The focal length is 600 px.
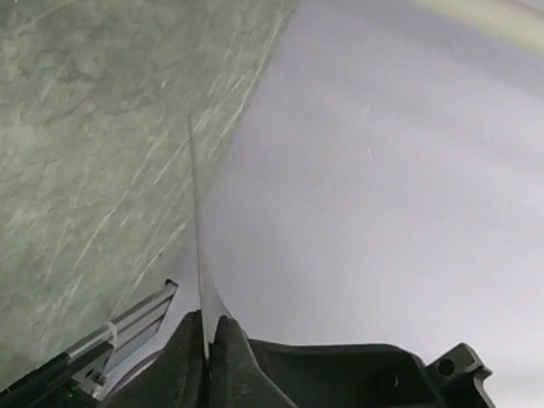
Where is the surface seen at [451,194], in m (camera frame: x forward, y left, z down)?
(0.661, -0.193, -0.008)

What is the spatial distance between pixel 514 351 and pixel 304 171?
307 mm

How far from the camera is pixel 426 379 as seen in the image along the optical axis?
20.2 cm

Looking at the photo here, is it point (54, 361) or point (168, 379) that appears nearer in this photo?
point (168, 379)

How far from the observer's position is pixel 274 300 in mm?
703

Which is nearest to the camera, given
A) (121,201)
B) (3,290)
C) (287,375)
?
(287,375)

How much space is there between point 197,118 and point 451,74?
31.0 centimetres

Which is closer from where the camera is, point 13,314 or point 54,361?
point 13,314

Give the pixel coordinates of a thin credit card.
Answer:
[200, 240]

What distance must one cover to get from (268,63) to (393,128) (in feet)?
0.51

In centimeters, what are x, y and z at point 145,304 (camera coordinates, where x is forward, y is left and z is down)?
(60.9, 13.2, 10.4)

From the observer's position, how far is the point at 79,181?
0.33 meters

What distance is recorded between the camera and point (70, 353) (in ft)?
1.49

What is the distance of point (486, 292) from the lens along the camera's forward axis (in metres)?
0.66

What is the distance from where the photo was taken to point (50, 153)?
281 mm

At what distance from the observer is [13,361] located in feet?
1.16

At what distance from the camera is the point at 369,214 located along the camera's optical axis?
0.68 m

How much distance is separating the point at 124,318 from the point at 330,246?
0.25 m
